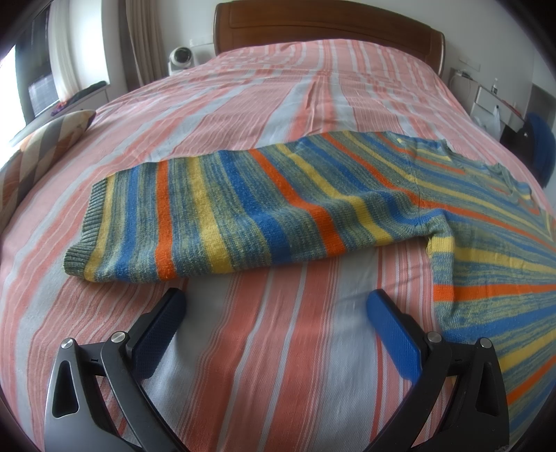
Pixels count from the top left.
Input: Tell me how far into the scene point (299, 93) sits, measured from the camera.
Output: ~31.9 cm
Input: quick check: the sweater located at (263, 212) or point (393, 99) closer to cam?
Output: the sweater located at (263, 212)
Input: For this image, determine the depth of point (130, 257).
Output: ~10.0 cm
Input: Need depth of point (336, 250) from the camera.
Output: ~10.4 cm
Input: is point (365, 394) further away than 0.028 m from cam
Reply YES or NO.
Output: YES
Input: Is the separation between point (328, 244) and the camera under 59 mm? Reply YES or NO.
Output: NO
